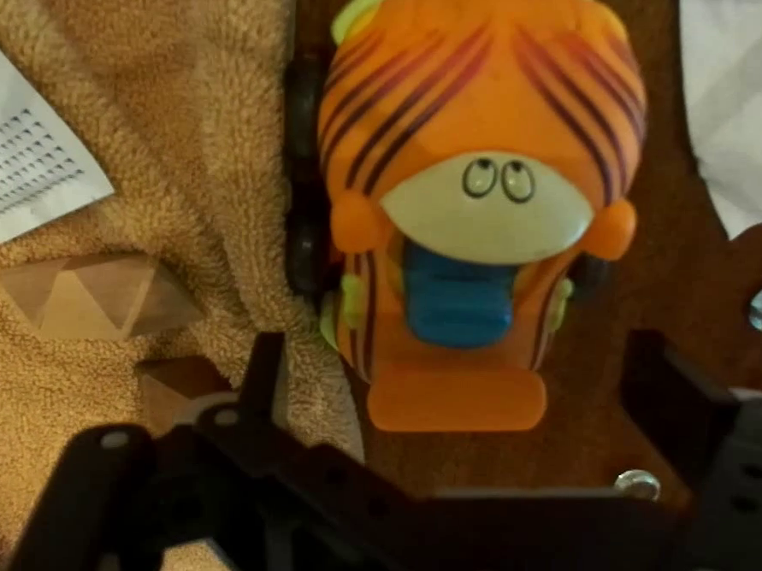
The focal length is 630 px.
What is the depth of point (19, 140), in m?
0.165
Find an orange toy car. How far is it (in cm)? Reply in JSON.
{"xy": [470, 120], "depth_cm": 13.4}
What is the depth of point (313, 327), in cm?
19.5
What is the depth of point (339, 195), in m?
0.144
